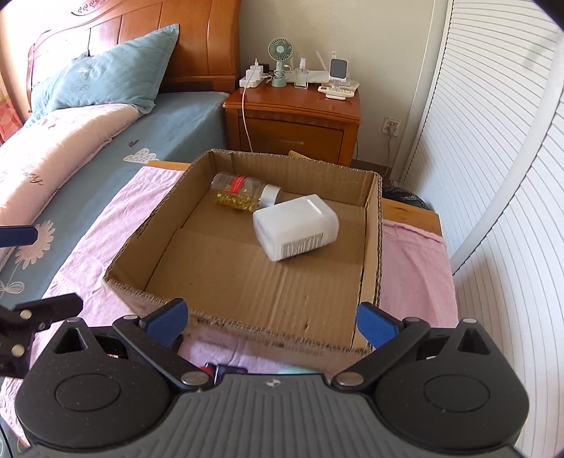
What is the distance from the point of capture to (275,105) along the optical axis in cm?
79.5

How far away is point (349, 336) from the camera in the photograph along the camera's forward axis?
0.810 feet

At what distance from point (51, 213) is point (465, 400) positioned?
792 millimetres

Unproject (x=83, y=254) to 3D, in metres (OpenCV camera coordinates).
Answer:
(-0.295, 0.020, 0.330)

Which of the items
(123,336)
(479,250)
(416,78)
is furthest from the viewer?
(416,78)

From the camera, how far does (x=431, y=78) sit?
0.828 m

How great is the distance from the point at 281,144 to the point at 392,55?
67.3cm

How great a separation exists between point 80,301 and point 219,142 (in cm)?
87.5

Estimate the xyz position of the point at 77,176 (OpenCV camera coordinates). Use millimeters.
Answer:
(-581, -195, 602)

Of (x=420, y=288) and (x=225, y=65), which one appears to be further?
(x=225, y=65)

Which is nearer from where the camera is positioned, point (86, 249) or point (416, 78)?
point (86, 249)

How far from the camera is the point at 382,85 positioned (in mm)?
968

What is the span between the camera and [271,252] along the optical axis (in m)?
0.297

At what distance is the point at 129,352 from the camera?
70 millimetres

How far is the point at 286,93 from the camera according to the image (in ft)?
2.841

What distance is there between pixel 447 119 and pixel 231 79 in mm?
851

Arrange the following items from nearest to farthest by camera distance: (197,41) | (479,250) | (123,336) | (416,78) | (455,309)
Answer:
(123,336), (455,309), (479,250), (197,41), (416,78)

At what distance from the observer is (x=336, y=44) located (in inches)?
34.43

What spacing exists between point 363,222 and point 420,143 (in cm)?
97.6

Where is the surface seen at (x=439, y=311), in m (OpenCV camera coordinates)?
(0.207, 0.087, 0.271)

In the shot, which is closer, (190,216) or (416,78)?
(190,216)

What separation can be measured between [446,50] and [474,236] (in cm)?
80.3

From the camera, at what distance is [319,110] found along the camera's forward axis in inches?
30.41
